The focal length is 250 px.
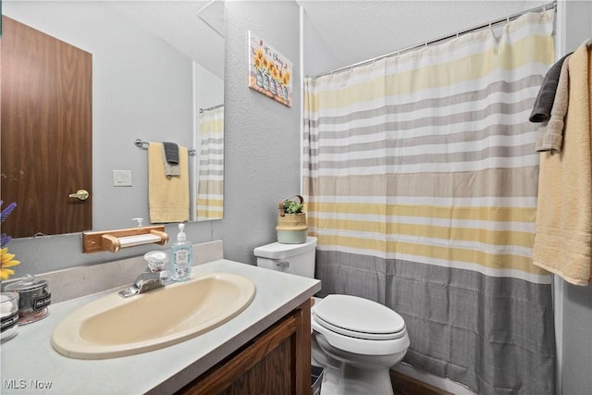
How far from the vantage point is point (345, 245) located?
157 cm

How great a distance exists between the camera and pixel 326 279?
5.37ft

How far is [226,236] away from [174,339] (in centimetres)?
66

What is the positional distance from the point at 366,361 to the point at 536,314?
0.77 meters

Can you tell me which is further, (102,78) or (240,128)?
(240,128)

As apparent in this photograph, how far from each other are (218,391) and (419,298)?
123cm

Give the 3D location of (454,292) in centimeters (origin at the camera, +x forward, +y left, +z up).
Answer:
(125, -81, -49)

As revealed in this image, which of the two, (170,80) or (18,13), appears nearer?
(18,13)

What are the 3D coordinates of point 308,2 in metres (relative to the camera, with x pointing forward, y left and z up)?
(1.59, -0.08, 1.27)

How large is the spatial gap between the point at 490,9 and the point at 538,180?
4.09 feet

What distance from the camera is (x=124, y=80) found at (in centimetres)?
73

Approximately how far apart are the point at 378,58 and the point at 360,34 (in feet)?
1.76

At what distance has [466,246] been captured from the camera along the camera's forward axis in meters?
1.23

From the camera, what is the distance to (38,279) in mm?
556

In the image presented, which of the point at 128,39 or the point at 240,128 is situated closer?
the point at 128,39

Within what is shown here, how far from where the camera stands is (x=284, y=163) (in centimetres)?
151

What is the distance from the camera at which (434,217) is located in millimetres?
1308

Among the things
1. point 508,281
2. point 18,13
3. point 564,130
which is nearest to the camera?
point 18,13

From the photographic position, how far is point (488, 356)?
1.14 metres

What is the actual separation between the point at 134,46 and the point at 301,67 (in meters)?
1.14

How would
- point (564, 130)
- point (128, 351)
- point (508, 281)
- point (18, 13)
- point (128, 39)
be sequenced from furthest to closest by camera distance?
1. point (508, 281)
2. point (564, 130)
3. point (128, 39)
4. point (18, 13)
5. point (128, 351)

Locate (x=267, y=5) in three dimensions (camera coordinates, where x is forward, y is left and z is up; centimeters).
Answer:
(137, 16, 107)

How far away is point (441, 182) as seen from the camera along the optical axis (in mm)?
1289
